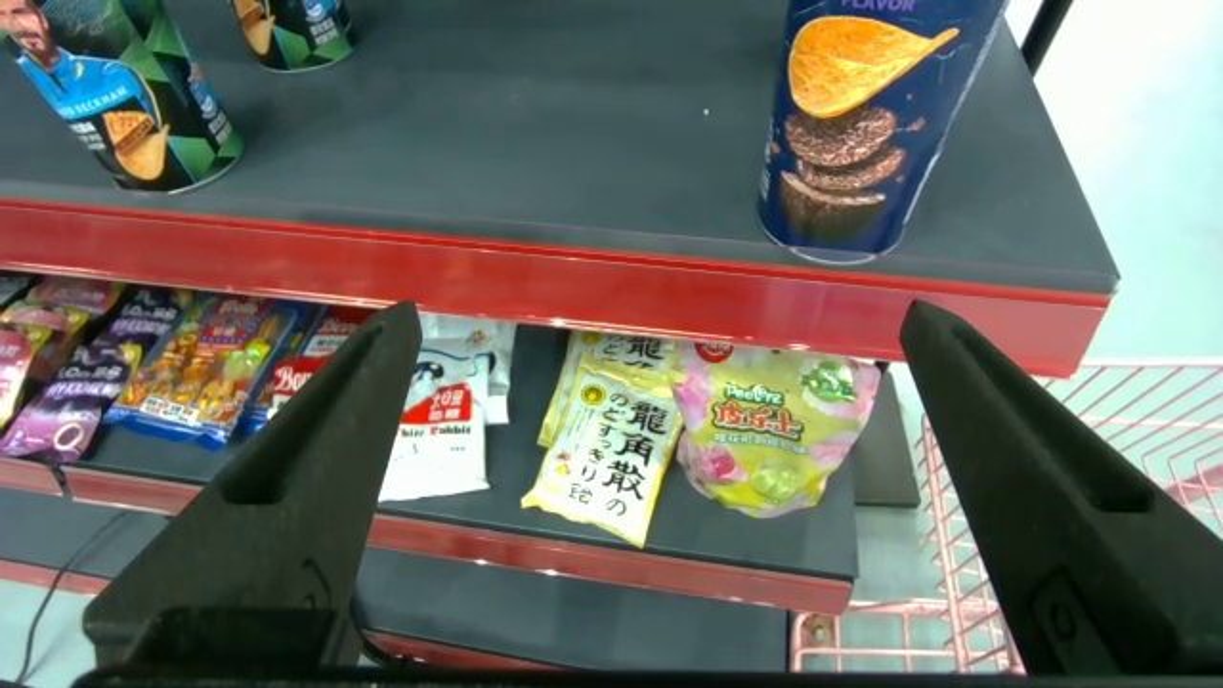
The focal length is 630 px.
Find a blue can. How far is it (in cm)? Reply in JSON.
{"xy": [885, 56], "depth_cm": 19.5}
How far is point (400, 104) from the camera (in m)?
0.355
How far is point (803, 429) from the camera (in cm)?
53.9
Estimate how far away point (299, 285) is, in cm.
29.4
